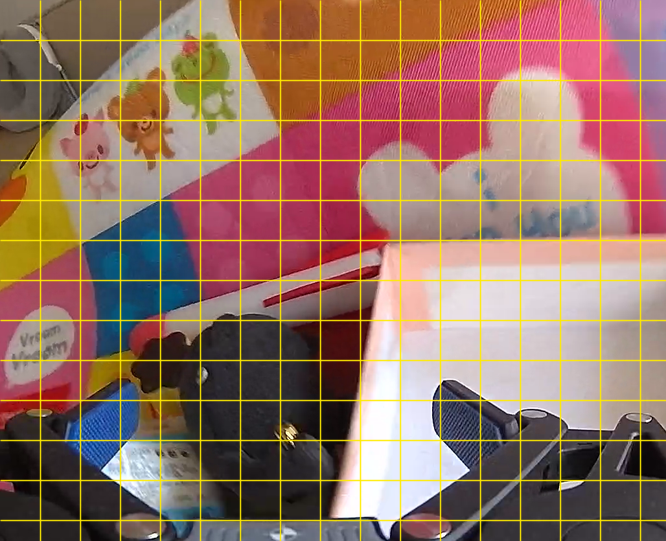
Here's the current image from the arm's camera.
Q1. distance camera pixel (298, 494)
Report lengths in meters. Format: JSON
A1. {"answer_m": 0.161}

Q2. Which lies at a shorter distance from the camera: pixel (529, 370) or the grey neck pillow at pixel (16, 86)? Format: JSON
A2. {"answer": "pixel (529, 370)"}

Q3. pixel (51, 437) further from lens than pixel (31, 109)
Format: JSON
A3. {"answer": false}

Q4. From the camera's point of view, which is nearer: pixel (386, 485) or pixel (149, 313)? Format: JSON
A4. {"answer": "pixel (386, 485)"}

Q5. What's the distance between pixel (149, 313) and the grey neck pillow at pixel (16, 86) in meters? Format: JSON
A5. {"answer_m": 1.215}

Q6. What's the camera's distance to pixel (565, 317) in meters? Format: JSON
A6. {"answer_m": 0.235}

